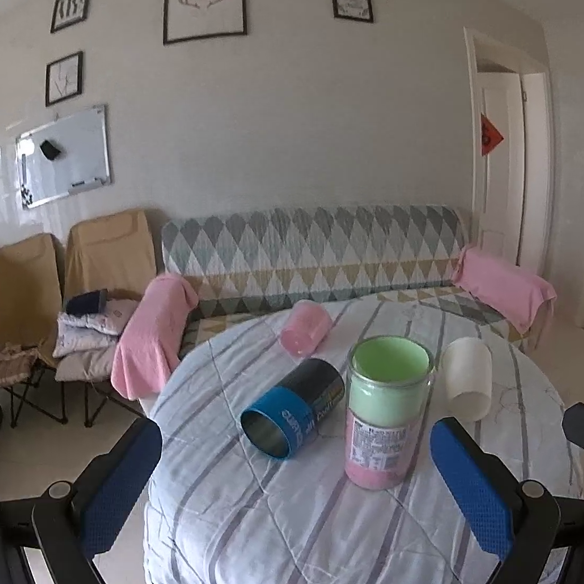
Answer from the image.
true width of the pink cup: 6 centimetres.
further back: the striped cloth at 334,573 or the white roll at 466,361: The white roll.
the pink cup measured length: 9 centimetres.
camera range to the pink cup: 48 centimetres.
